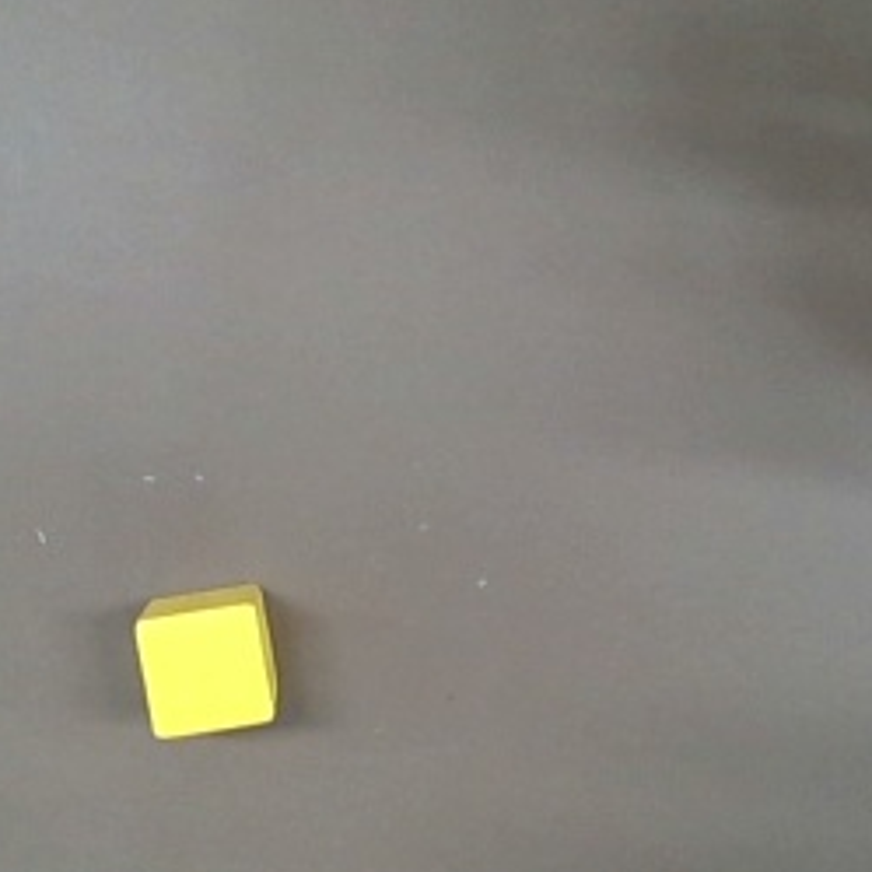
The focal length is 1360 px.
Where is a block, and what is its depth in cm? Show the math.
Pixel: (211, 667)
Opposite edges: (197, 594), (218, 733)
Size in the image = √((218 − 197)² + (733 − 594)²) = 141 px
Actual size ≈ 5.6 cm
Depth = focal length × actual size ÷ size in the image = 1360 × 5.6 ÷ 141 = 54.0 cm
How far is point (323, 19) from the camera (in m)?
0.576
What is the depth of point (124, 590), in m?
0.594
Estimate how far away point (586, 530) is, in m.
0.587
